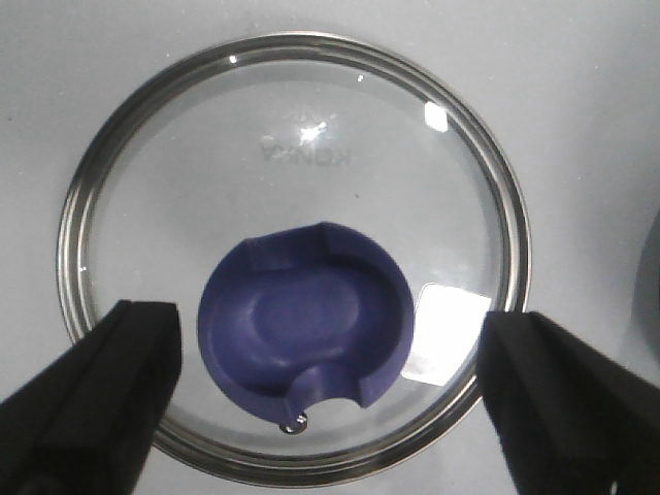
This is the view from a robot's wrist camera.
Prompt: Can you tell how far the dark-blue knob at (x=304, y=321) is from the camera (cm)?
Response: 15.1 cm

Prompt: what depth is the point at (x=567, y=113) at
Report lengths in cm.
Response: 19.8 cm

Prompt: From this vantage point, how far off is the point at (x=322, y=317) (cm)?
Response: 15.1 cm

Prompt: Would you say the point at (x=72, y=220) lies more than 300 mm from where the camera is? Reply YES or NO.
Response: NO

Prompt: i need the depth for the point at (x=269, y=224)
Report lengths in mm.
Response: 196 mm

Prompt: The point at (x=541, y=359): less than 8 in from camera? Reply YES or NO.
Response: YES

